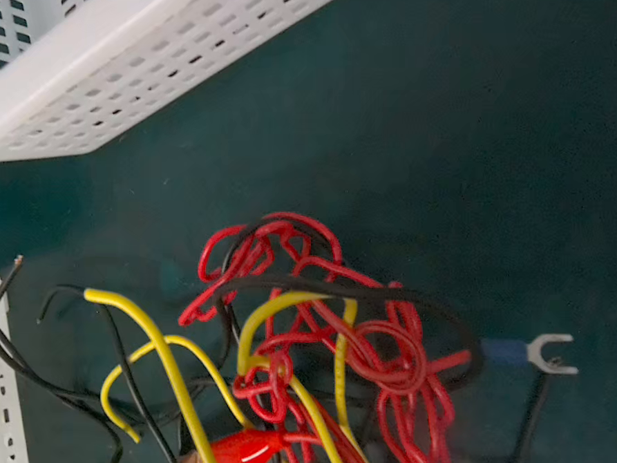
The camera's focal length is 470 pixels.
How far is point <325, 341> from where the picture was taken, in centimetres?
Roughly 17.9 centimetres.
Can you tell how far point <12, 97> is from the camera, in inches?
Roughly 4.3 inches.
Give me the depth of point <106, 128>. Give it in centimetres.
Roughly 19.9 centimetres.
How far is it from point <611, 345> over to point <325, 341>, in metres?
Roughly 0.084 metres.
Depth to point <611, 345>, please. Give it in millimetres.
Roughly 164 millimetres.
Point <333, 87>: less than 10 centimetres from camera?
No.
